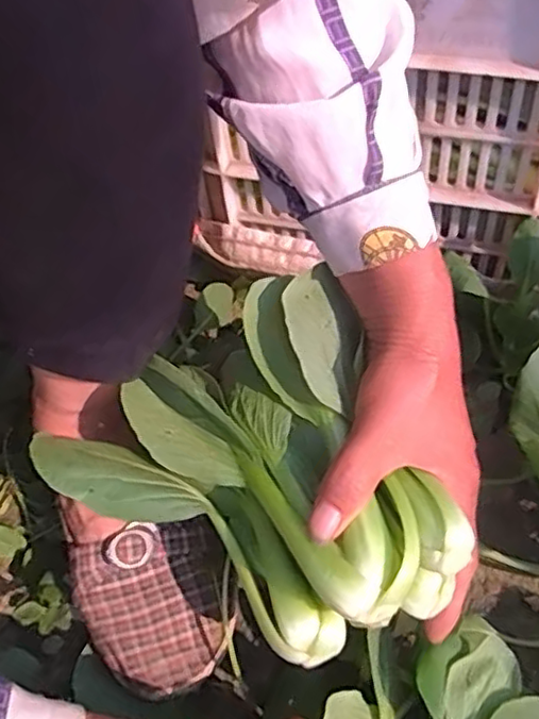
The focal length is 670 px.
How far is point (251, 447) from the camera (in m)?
0.275
